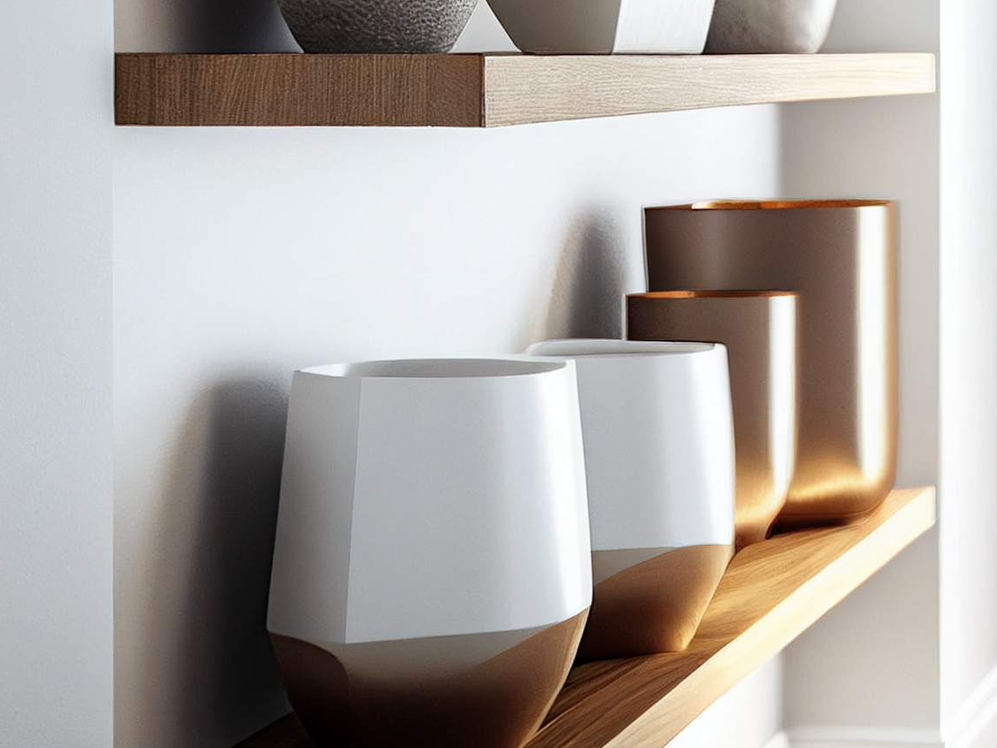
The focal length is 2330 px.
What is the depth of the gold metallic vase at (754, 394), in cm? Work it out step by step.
Edge pixels: (736, 289), (736, 548)
True size ≈ 22.5 cm
Size in the image = 548 − 289 = 259 px
Distance = focal length × true size / size in the image = 2330 × 22.5 / 259 = 202.4 cm
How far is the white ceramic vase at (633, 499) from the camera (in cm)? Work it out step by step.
Edge pixels: (627, 340), (655, 653)
True size ≈ 22.8 cm
Size in the image = √((655 − 627)² + (653 − 340)²) = 314 px
Distance = focal length × true size / size in the image = 2330 × 22.8 / 314 = 169.2 cm
